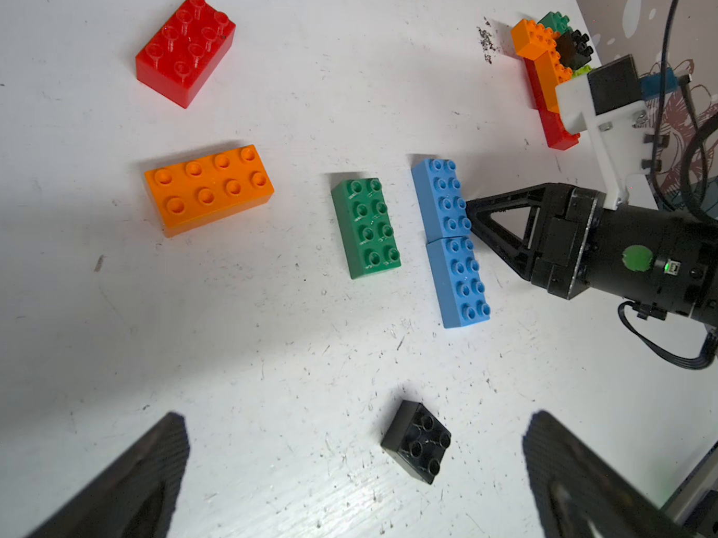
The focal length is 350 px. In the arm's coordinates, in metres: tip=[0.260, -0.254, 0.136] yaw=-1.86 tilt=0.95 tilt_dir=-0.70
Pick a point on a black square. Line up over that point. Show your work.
Black square: pixel (417, 441)
Where the gripper would land: (247, 400)
Error right in the picture ≈ 0.098 m
Error up in the picture ≈ -0.023 m
Picture right, in the arm's axes = (cos(yaw), sin(yaw)) = (cos(-1.86), sin(-1.86)) = (-0.285, -0.958)
Picture up, in the arm's axes = (-sin(yaw), cos(yaw)) = (0.958, -0.285)
Move = error right × picture right + error up × picture up = 0.098 × (-0.285, -0.958) + (-0.023) × (0.958, -0.285) = (-0.050, -0.087) m
Target = tip + move = (0.260, -0.254) + (-0.050, -0.087) = (0.210, -0.341) m
Length of the move = √((-0.050)² + (-0.087)²) = 0.100 m
Already lined up (within 0.02 m)? 0.100 ≥ 0.02, so no
